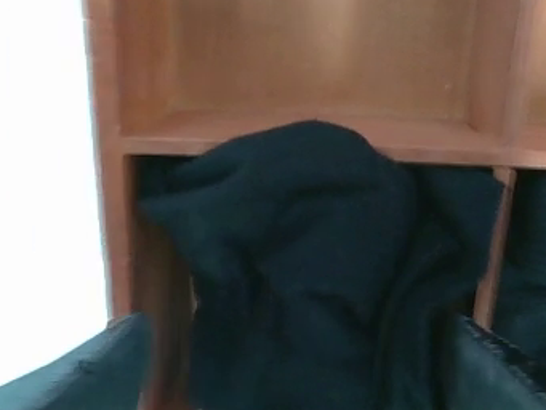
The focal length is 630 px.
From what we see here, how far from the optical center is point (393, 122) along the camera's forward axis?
0.167 m

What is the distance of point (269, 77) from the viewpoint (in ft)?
0.580

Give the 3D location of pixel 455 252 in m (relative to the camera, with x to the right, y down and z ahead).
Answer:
(0.042, 0.011, 0.144)

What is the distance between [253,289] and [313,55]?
0.220 ft

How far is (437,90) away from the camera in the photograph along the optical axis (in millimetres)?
172

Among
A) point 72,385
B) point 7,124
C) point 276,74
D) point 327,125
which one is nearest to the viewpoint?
point 72,385

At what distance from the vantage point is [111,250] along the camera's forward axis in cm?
14.9

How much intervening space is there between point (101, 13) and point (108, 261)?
0.055 meters

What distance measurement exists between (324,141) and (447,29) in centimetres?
5.5

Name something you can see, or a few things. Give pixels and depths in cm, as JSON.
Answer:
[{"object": "brown tray", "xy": [108, 108], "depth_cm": 14.0}, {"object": "black brief", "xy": [308, 290], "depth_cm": 14.4}]

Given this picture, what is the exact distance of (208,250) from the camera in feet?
0.475

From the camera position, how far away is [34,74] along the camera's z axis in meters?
0.200

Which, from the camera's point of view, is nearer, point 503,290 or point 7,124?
point 503,290

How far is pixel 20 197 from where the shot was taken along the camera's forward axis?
21.2cm

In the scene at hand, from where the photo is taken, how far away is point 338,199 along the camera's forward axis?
0.467 feet

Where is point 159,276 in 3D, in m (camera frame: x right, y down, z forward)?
(-0.030, 0.019, 0.166)

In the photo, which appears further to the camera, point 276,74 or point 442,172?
point 276,74

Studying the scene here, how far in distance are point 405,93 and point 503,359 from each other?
8.7cm
